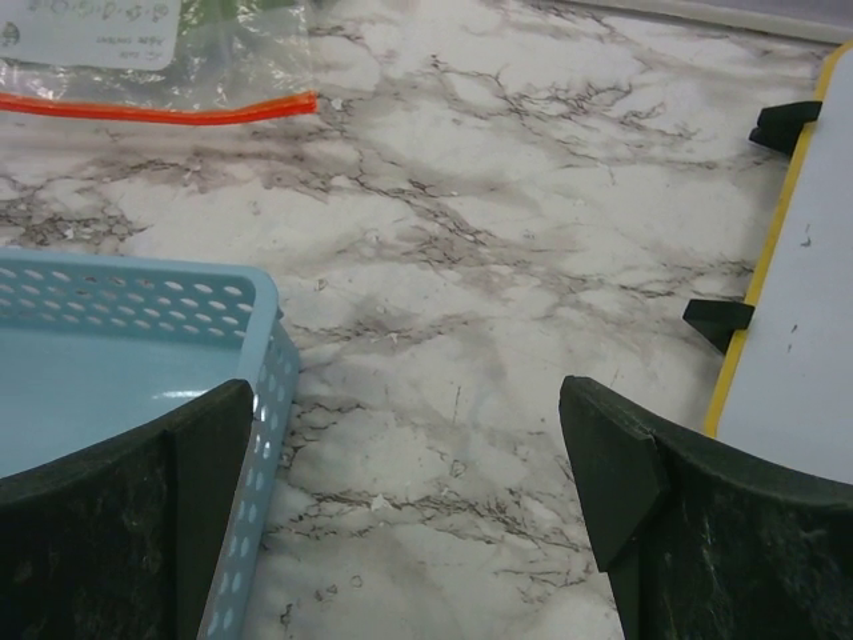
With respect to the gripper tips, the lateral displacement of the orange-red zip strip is 72 millimeters left.
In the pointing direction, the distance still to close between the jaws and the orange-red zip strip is 227 millimeters.
